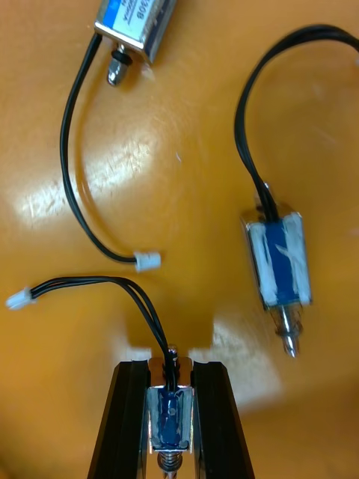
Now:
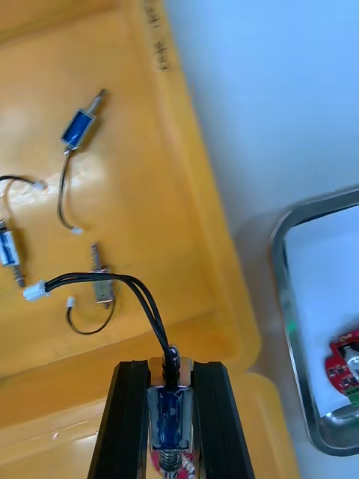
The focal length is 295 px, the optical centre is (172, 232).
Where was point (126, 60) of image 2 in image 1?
out of view
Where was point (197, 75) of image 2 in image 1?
out of view
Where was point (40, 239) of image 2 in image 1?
[339, 229]
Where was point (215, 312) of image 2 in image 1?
out of view
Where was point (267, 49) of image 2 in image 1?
out of view
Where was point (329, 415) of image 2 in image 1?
out of view
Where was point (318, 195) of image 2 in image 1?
out of view
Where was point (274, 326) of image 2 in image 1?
out of view
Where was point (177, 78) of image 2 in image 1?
out of view
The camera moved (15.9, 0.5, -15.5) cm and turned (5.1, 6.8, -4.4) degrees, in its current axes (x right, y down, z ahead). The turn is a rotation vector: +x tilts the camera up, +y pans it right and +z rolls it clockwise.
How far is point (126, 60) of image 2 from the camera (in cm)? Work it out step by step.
Same point in image 1: out of view, so can't triangulate
Depth: about 23.1 cm
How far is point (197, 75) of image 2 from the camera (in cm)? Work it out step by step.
Same point in image 1: out of view, so can't triangulate
Depth: about 23.7 cm
